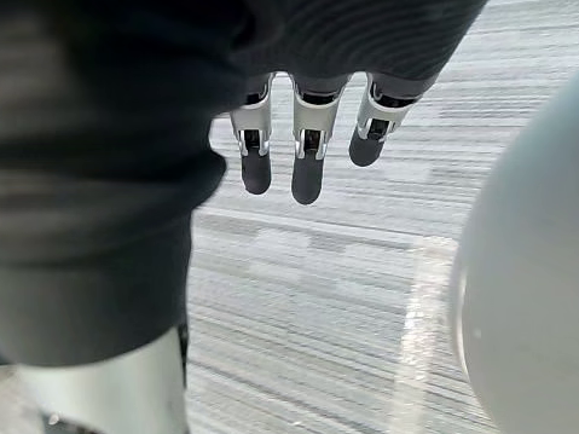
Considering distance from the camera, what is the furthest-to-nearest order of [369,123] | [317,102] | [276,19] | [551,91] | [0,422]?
[0,422], [551,91], [369,123], [317,102], [276,19]

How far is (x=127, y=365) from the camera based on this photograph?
0.059m

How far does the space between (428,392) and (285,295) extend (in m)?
0.248

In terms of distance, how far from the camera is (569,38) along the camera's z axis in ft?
1.766

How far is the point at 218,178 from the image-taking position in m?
0.065

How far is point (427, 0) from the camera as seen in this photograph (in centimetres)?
6.0

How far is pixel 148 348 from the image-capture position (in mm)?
61

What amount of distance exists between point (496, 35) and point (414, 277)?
1.347ft

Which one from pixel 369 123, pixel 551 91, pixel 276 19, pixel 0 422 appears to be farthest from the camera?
pixel 0 422

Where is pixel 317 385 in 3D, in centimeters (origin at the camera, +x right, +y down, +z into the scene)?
(4.2, 25.5, 56.8)

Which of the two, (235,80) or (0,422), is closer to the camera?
(235,80)

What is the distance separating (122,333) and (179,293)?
0.039 feet

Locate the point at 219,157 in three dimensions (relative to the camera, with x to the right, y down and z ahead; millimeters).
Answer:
(-13, -11, 66)

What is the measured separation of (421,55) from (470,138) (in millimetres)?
553

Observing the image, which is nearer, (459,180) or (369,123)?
(369,123)

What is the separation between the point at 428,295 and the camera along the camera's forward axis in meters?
0.534

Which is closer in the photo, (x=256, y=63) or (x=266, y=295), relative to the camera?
(x=256, y=63)

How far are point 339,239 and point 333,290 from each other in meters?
0.083

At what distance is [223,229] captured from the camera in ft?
2.331

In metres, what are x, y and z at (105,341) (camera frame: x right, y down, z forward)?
(-0.028, 0.019, 0.056)

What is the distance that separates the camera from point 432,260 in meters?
0.544

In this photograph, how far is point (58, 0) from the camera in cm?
3.6

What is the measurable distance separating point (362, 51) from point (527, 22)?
0.668 m
